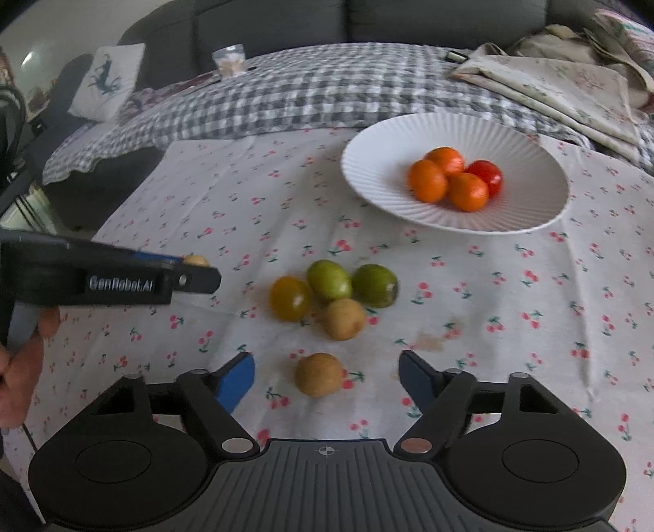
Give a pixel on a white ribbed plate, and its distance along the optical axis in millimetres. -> (527,164), 241 mm
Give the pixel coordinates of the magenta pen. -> I can't find the magenta pen in this picture.
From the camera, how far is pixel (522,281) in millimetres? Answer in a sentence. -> Its depth is about 194 mm.
